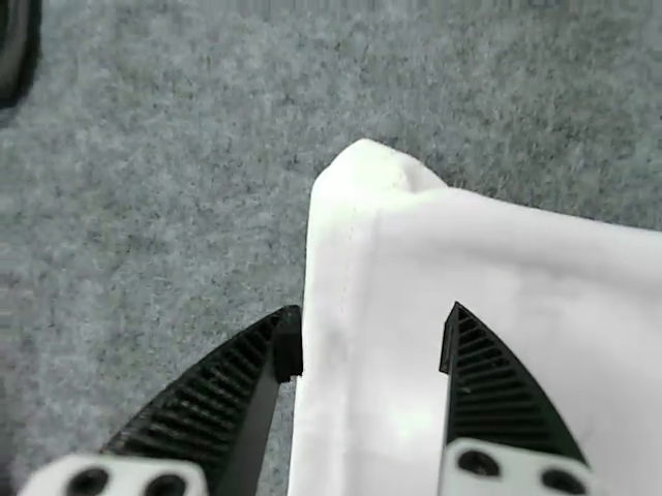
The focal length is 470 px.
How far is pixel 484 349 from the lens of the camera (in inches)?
4.21

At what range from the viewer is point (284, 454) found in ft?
0.49

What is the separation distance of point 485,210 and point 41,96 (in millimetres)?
148

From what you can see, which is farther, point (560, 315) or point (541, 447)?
point (560, 315)

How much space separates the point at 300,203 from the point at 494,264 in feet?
0.21

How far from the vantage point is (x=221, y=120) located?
15.4 cm

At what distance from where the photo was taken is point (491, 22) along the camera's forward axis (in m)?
0.15

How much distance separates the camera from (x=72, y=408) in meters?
0.15

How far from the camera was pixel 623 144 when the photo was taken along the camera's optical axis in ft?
0.48

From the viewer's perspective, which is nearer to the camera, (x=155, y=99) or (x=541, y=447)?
(x=541, y=447)

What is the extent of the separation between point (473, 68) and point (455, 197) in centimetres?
4.3

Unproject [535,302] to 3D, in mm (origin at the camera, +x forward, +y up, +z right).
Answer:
(140, -18, 65)

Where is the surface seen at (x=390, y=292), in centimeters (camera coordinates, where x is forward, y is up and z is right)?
(14.9, -1.6, 2.3)

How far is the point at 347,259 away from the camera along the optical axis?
0.490ft

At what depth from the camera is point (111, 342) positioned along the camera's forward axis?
154 mm

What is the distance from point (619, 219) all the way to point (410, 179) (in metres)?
0.07

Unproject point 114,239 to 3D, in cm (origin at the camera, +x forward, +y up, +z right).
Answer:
(15.5, 0.1, -6.7)

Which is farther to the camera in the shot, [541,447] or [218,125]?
[218,125]

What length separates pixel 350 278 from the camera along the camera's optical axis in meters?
0.15

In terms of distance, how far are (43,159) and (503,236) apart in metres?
0.15

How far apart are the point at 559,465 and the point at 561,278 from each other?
7.9 centimetres
